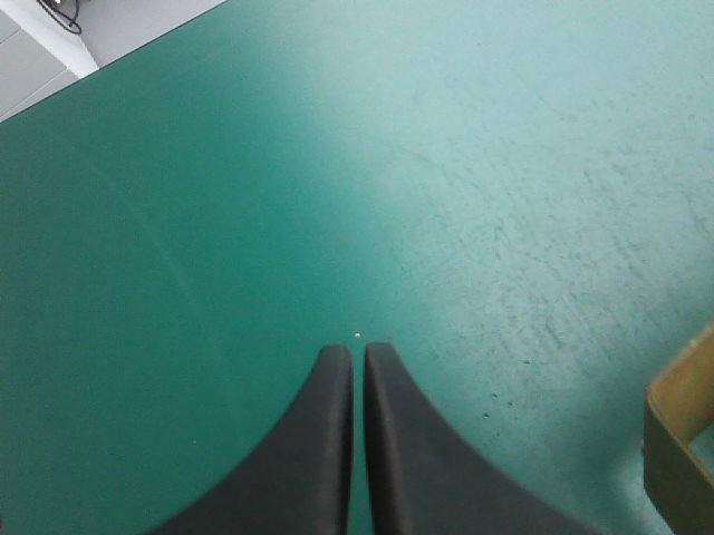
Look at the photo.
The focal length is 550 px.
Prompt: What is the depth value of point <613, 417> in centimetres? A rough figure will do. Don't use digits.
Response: thirty-three centimetres

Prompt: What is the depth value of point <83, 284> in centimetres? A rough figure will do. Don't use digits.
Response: forty-six centimetres

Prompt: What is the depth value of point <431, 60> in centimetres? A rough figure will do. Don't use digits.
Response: forty-four centimetres

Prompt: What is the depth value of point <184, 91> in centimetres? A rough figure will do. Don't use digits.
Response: forty-nine centimetres

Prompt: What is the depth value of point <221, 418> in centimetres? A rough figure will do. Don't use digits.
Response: thirty-nine centimetres

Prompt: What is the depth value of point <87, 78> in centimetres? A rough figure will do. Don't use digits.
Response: fifty-three centimetres

